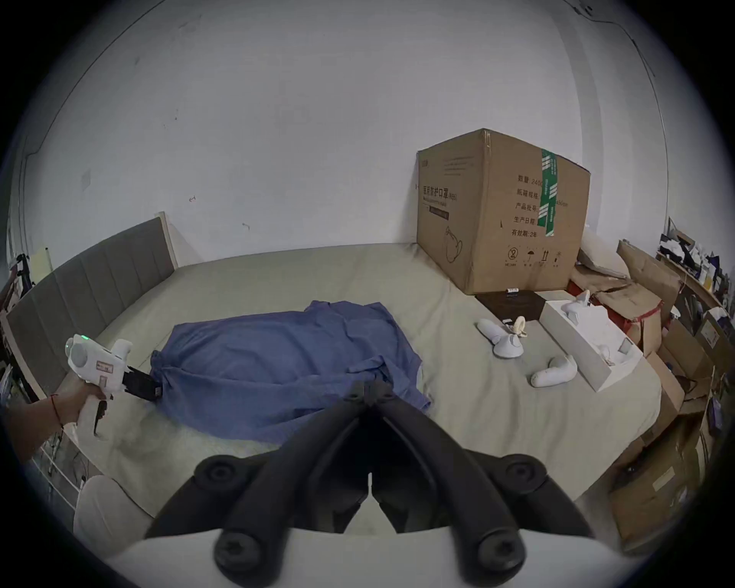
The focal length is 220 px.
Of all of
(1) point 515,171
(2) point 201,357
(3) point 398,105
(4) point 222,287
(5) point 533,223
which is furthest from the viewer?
(3) point 398,105

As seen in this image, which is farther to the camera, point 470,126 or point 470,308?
point 470,126

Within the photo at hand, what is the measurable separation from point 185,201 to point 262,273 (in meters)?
0.774

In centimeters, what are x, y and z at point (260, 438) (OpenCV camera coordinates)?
(-15.7, 21.3, 25.1)

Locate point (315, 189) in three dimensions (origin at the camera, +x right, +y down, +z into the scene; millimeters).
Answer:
(-258, -520, 982)

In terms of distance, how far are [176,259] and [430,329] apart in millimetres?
1520

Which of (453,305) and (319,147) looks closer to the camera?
(453,305)

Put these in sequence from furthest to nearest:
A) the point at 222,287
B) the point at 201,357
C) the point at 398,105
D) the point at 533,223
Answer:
the point at 398,105 > the point at 222,287 > the point at 533,223 > the point at 201,357

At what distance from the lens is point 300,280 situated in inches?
29.60

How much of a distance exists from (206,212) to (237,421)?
1183mm

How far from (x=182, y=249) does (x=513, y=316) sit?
1679mm

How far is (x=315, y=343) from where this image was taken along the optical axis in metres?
0.436

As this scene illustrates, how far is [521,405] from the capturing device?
0.287 meters

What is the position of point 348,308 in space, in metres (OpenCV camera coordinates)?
(-0.047, 0.036, 0.550)

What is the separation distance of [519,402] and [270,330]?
1.771ft

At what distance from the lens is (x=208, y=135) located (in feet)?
2.436

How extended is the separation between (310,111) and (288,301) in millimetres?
919

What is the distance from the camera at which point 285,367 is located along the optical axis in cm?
38.1

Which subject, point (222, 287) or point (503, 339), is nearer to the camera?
point (503, 339)

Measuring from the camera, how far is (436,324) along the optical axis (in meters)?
0.505

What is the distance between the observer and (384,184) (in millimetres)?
1002

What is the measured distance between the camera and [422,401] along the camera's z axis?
12.21 inches

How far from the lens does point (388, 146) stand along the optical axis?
0.908 meters
